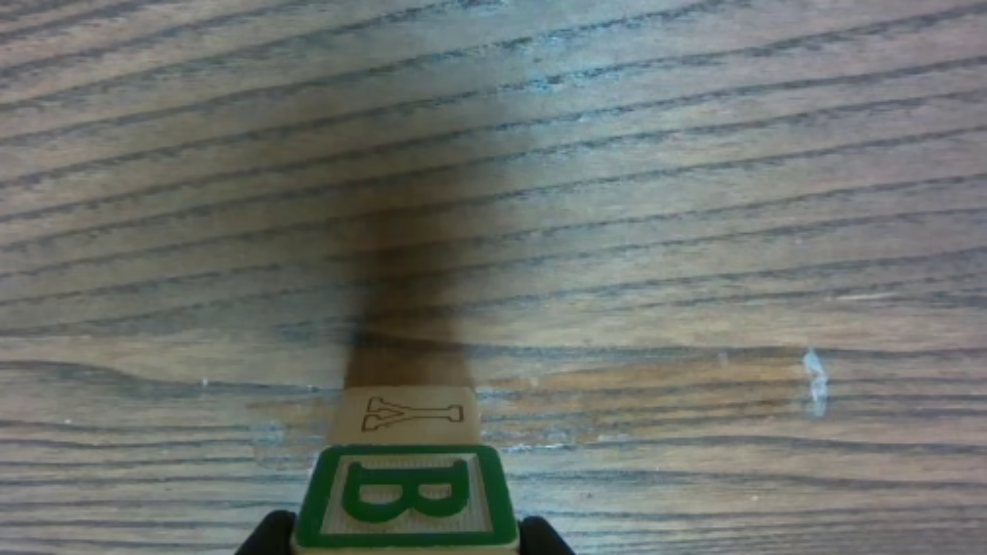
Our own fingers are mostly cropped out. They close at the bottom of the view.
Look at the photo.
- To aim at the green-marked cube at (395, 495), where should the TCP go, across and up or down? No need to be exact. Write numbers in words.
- left by zero centimetres and up by one centimetre
